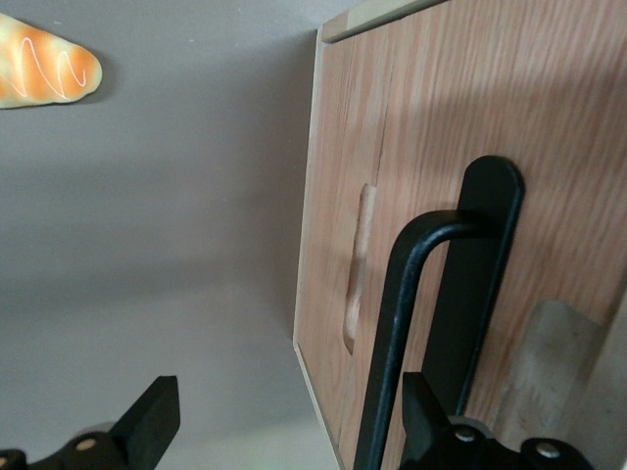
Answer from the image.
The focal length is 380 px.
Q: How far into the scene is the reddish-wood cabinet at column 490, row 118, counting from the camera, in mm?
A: Roughly 136 mm.
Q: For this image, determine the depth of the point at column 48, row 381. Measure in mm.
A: Roughly 386 mm.
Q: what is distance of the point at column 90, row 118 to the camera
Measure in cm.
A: Roughly 31.5 cm.
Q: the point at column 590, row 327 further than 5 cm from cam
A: Yes.
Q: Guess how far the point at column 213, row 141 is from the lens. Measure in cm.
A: Roughly 34.7 cm.
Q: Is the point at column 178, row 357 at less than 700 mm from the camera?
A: Yes.
